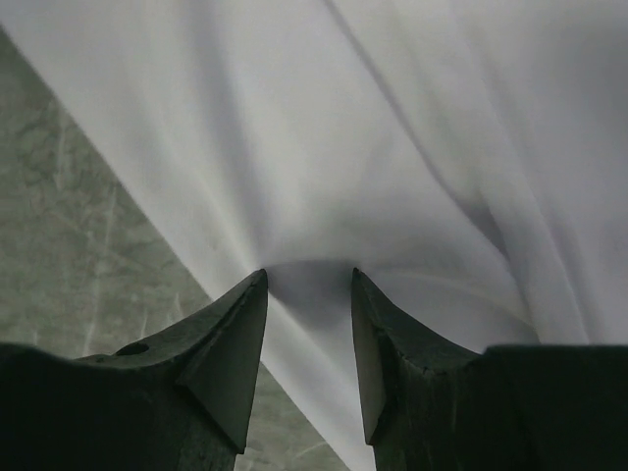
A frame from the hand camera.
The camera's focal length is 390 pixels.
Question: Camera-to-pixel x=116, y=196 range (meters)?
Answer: About 0.170 m from the camera.

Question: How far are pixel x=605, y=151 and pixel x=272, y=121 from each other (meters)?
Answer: Straight line: 0.106 m.

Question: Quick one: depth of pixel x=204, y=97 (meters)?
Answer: About 0.141 m.

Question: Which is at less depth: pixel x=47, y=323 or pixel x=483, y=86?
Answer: Pixel x=483, y=86 is closer to the camera.

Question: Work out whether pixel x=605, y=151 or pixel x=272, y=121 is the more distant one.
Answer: That's pixel x=272, y=121.

